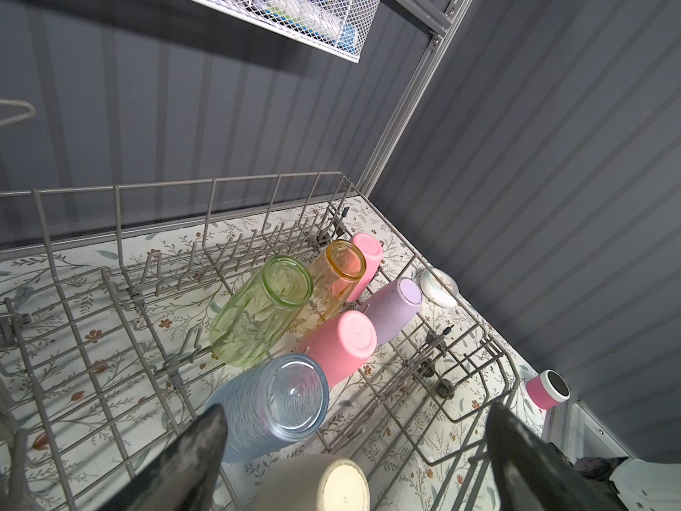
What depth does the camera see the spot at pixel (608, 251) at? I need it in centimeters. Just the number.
57.8
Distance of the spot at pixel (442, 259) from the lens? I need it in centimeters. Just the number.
84.0
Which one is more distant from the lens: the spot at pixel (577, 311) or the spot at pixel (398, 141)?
spot at pixel (398, 141)
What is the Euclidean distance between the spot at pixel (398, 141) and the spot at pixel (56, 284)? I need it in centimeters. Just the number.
78.9
